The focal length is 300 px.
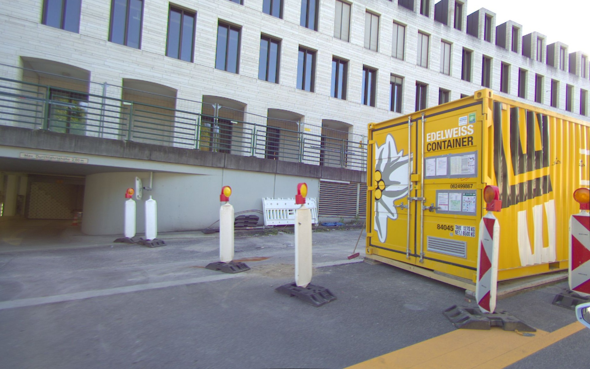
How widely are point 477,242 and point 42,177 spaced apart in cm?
2308

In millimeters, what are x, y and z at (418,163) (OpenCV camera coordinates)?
(2074, -381, 5184)

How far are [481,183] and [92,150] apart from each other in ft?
31.2

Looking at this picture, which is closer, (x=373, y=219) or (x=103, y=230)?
(x=373, y=219)

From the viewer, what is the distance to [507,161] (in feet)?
14.8

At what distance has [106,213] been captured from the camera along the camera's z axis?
1015 centimetres

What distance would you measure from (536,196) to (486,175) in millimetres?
1364

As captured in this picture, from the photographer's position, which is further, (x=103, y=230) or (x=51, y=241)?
(x=103, y=230)

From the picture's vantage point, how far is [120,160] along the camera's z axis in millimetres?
9043

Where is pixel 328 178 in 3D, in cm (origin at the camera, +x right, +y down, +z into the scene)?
(130, -32, 1255)

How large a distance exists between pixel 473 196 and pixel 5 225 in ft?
52.7

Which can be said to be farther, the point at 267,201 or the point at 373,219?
the point at 267,201

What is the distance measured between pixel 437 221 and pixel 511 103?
79.5 inches

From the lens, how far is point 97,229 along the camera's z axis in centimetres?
1027

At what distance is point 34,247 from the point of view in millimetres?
7554

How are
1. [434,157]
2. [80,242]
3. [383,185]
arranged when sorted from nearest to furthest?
1. [434,157]
2. [383,185]
3. [80,242]

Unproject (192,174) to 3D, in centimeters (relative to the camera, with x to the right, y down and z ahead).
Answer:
(-351, -39, 1013)

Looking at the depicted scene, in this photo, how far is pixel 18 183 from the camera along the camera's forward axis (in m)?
17.8

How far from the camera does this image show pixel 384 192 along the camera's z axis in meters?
5.86

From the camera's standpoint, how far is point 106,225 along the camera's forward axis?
10.1 metres

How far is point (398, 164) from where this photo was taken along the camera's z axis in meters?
5.65

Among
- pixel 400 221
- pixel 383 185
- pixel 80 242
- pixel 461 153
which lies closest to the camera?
pixel 461 153

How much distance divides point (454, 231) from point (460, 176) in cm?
78
